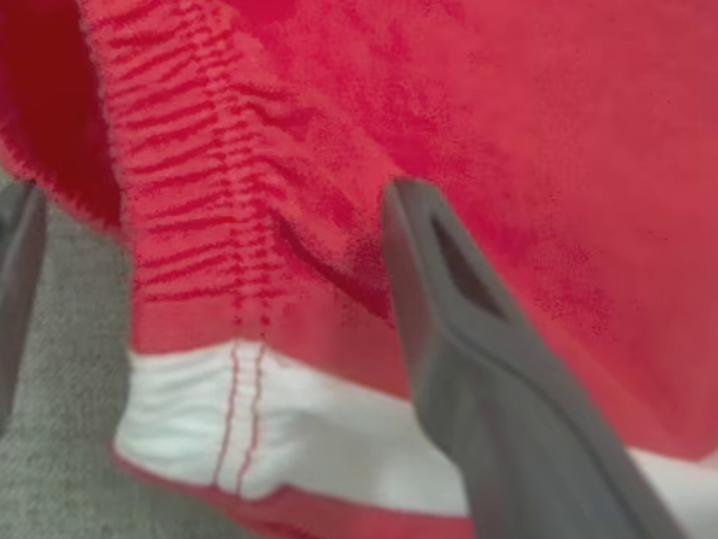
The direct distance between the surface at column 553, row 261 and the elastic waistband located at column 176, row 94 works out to 7 centimetres.
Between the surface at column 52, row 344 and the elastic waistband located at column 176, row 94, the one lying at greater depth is the surface at column 52, row 344.
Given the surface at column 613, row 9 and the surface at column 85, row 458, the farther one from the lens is the surface at column 613, row 9.
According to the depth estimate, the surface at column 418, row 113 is 14 centimetres from the camera.
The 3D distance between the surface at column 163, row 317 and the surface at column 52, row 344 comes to 5 centimetres.
